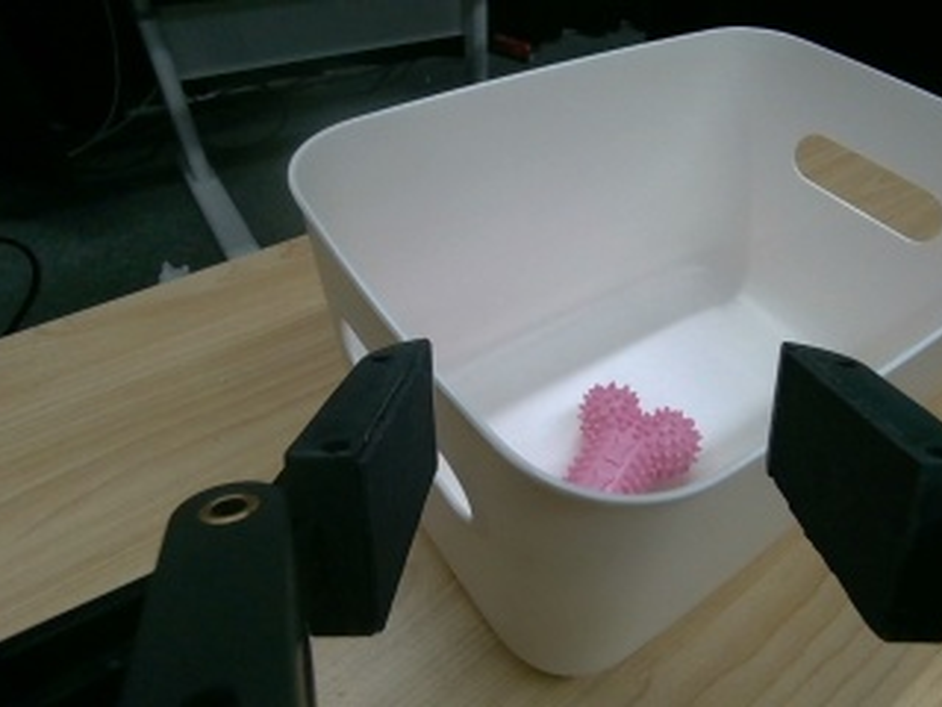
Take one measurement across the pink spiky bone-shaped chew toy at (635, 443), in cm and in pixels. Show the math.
Real size ≈ 5.2 cm
Endpoints: (581, 430), (693, 458)
Apparent size = √((693 - 581)² + (458 - 430)²) = 115 px
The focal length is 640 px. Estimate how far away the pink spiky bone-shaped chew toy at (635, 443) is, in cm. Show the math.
Distance = focal length × real size / apparent size = 640 × 5.2 / 115 = 28.9 cm
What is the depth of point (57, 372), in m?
0.32
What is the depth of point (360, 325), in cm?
19.3
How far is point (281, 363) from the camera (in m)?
0.34
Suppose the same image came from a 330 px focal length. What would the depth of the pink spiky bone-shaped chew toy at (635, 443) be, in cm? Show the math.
Distance = focal length × real size / apparent size = 330 × 5.2 / 115 = 14.9 cm
